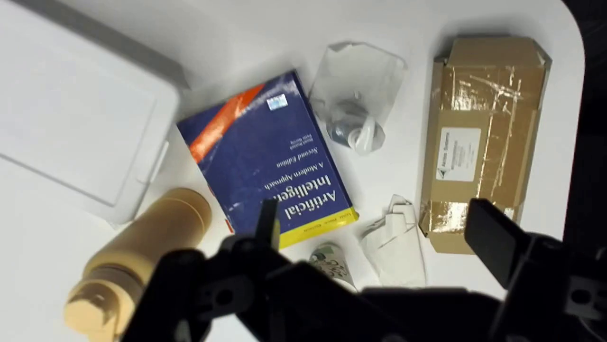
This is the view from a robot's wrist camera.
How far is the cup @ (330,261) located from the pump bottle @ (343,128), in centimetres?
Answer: 20.5 centimetres
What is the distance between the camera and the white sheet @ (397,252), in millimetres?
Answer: 592 millimetres
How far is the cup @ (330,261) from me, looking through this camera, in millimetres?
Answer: 532 millimetres
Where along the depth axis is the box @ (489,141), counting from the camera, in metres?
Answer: 0.468 metres
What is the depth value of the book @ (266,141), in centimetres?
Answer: 49.4 centimetres
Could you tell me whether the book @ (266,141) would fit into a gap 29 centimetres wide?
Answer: Yes
